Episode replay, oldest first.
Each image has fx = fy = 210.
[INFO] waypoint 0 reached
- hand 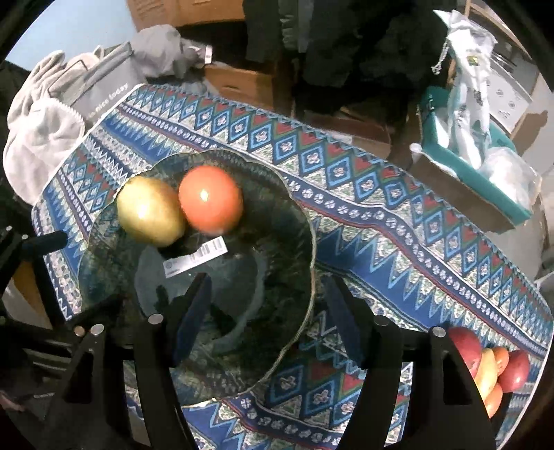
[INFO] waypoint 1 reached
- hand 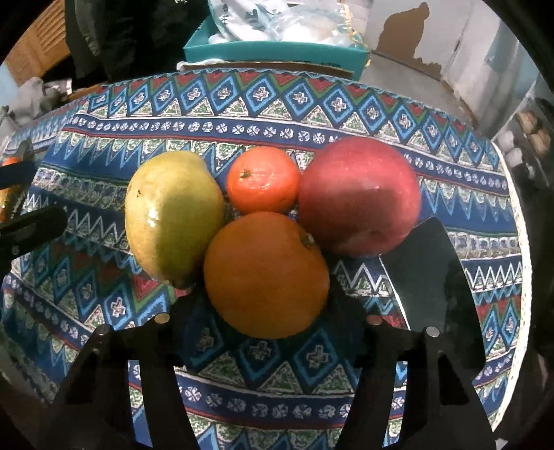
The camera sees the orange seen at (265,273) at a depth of 82mm.
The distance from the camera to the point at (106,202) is 148mm.
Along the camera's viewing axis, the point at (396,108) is 165mm out.
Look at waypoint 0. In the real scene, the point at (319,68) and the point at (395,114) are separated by 310mm, point to point.
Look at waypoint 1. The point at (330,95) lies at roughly 170mm from the camera.
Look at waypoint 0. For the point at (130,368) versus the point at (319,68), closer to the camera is the point at (130,368).
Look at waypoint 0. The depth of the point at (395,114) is 495mm.
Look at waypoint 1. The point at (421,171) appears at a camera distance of 158mm.
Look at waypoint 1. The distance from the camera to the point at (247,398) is 100mm.
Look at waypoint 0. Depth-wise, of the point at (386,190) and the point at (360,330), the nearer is the point at (360,330).
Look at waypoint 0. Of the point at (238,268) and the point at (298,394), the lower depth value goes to the point at (298,394).
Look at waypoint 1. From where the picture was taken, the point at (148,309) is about 123mm away.
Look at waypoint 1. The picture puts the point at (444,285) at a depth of 117mm.
